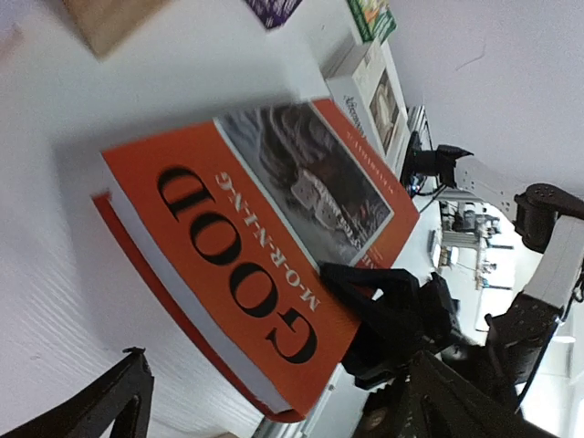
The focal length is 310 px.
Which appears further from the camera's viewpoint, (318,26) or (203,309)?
(318,26)

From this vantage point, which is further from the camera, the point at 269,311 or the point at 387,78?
the point at 387,78

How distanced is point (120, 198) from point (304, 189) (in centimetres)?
13.1

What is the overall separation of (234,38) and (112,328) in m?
0.272

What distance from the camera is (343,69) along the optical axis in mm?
396

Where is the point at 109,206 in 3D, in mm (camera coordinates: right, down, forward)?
(-105, -4, 168)

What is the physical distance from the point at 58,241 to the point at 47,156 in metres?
0.054

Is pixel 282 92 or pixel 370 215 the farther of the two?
pixel 282 92

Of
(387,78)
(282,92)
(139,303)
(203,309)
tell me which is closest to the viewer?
(203,309)

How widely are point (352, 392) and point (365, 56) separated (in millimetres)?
585

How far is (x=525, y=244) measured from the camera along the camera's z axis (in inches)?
15.27

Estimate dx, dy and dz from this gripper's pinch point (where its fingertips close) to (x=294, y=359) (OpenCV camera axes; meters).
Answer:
(0.006, 0.030, 0.071)

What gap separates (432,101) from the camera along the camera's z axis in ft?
2.369

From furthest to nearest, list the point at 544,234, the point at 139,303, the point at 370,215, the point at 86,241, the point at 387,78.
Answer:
the point at 387,78 > the point at 544,234 > the point at 370,215 > the point at 139,303 > the point at 86,241

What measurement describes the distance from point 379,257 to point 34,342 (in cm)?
26.3

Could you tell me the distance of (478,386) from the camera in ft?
0.677

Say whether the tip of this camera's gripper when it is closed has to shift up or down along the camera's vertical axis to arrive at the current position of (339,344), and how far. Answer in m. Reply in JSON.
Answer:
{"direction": "down", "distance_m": 0.031}

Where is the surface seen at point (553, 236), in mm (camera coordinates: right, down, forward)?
(348, 30, 296)

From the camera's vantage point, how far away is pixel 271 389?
0.151m

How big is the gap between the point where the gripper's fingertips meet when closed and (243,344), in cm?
6.5

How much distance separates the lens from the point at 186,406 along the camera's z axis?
0.788 ft

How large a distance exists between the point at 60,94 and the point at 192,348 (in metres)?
0.225

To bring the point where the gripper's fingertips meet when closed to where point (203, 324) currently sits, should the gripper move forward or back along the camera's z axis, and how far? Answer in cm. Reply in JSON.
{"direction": "forward", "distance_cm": 6.3}

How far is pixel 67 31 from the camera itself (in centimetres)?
14.7

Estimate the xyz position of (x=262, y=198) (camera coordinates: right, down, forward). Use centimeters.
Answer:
(-1.4, -1.0, 20.5)

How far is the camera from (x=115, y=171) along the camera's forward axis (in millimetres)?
155

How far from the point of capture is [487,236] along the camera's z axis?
356.8 centimetres
